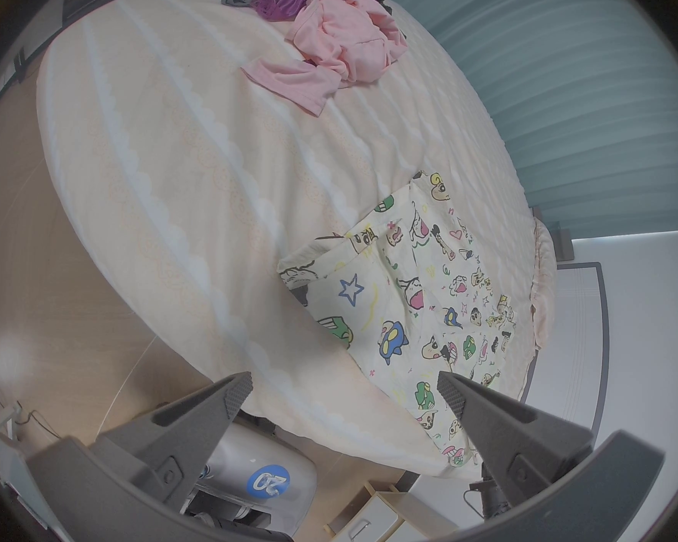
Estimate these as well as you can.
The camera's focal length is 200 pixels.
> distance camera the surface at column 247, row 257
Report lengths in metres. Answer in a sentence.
Seen from the camera, the surface at column 247, row 257 lies at a depth of 0.149 metres.
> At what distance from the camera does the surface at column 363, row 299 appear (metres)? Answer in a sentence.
The depth of the surface at column 363, row 299 is 0.167 metres.
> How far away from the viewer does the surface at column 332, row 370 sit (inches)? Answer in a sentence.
The z-distance from the camera to the surface at column 332, row 370 is 7.0 inches.
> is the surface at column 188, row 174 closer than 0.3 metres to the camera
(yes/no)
yes
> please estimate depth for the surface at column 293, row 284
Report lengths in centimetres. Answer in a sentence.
The surface at column 293, row 284 is at a depth of 15.9 centimetres.
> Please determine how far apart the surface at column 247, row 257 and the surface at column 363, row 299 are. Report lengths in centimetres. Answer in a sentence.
The estimated distance from the surface at column 363, row 299 to the surface at column 247, row 257 is 10.1 centimetres.
